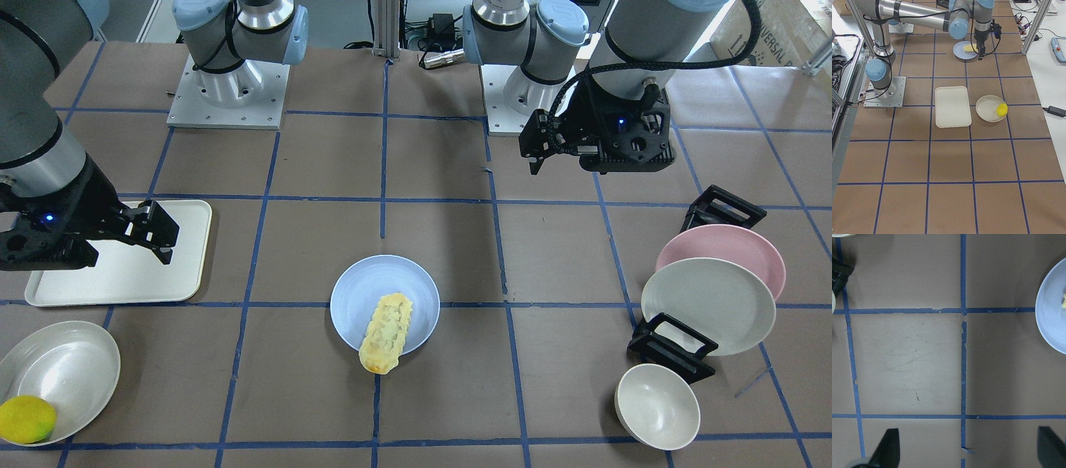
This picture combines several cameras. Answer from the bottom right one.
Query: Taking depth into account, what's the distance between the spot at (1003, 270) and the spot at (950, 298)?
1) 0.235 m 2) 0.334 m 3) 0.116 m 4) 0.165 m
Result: 3) 0.116 m
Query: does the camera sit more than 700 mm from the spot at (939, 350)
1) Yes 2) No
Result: 2) No
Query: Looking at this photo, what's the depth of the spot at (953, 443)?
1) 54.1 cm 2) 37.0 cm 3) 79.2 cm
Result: 1) 54.1 cm
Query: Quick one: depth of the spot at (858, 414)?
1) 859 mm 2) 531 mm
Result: 2) 531 mm
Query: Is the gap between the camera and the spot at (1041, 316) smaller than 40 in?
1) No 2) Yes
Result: 2) Yes
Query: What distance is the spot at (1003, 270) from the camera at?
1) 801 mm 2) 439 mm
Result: 2) 439 mm
